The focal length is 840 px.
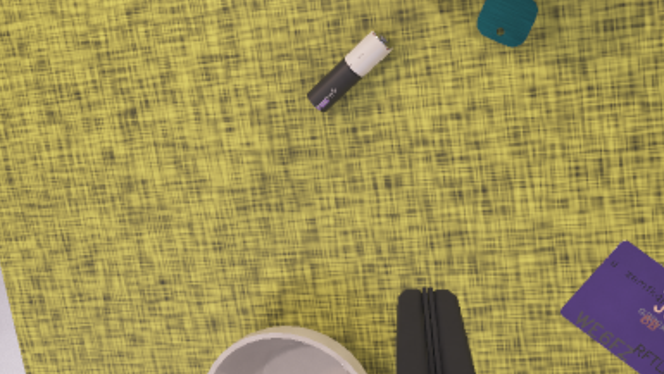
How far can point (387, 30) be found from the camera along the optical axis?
434 mm

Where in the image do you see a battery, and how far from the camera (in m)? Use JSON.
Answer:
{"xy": [349, 71], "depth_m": 0.431}

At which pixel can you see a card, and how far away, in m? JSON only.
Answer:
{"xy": [659, 324], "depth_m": 0.440}

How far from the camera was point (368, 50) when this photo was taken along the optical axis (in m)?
0.425

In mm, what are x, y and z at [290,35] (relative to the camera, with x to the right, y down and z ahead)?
(-22, -81, 448)

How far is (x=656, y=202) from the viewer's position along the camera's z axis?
42.4 cm

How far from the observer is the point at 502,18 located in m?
0.415

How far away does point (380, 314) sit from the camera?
1.573 ft

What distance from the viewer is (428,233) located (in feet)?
1.506

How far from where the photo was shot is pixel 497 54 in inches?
16.68

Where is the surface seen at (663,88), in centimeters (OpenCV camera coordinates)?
(16.2, -4.8, 40.8)

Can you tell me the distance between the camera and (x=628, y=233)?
0.432m

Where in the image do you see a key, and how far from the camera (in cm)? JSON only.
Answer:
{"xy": [509, 11], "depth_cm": 41.3}
